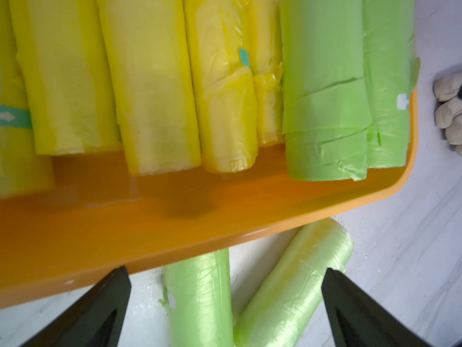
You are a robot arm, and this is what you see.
**Question:** To wedge a folded napkin into the gap between the green roll at (273, 321) and the yellow plastic bag roll at (61, 57), which side of the yellow plastic bag roll at (61, 57) should it go against, from the camera's view: right or left?
**Answer:** Right

**Question:** Consider two claims. First: the green roll at (273, 321) is farther from the lens than the yellow plastic bag roll at (61, 57). Second: the yellow plastic bag roll at (61, 57) is farther from the lens than the green roll at (273, 321). Which one is wrong, the first claim or the second claim?
**Answer:** The second claim

**Question:** With the gripper at the image centre, which of its sides is more likely to bump the yellow plastic bag roll at (61, 57), left or right?
**Answer:** Left

